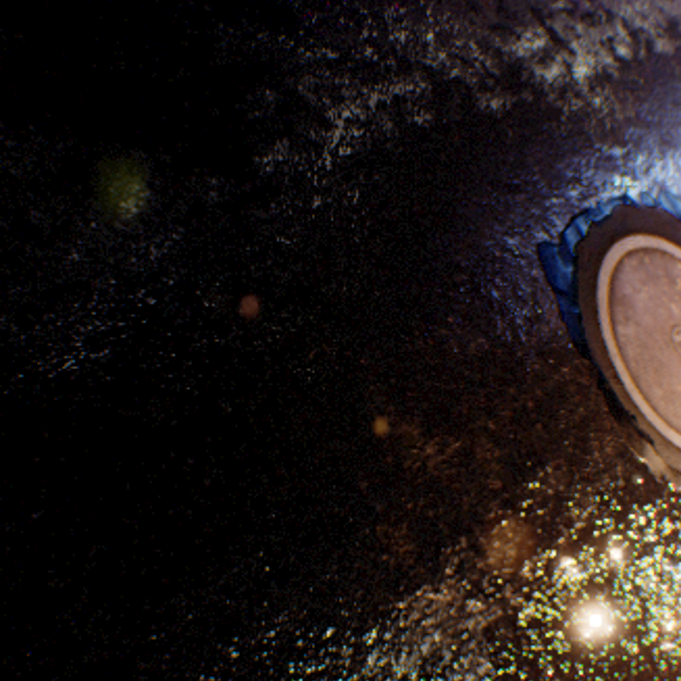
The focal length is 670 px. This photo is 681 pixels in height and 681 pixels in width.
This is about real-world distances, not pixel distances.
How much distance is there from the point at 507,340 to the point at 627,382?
62cm

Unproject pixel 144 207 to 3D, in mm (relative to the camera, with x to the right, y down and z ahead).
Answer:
(-549, -368, 1878)

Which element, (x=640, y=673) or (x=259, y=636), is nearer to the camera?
(x=259, y=636)

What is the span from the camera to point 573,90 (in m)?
3.26

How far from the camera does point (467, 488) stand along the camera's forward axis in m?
2.06

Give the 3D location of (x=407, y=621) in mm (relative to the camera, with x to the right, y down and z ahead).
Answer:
(183, 774, 1792)

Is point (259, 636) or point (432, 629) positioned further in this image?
point (432, 629)

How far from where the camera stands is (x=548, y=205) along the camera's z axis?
2825 mm

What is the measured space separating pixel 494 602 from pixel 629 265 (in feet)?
5.55

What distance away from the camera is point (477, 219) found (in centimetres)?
257

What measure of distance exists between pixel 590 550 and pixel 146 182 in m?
1.83

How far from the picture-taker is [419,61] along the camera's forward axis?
2.75m

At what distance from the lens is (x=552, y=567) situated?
6.94 feet

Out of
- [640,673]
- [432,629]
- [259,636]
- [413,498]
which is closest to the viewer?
[259,636]

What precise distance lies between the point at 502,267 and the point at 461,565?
3.72 feet

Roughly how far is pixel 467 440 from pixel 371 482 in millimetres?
404

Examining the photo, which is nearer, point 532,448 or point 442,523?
point 442,523

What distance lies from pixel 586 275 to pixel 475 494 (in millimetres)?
1177

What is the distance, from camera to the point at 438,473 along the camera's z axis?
2031mm

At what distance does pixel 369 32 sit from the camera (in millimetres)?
2661

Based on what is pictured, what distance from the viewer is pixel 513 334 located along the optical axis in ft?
7.97

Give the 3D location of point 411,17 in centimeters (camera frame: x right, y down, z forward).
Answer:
(29, -132, 283)

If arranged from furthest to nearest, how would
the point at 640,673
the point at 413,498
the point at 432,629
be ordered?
the point at 640,673, the point at 413,498, the point at 432,629
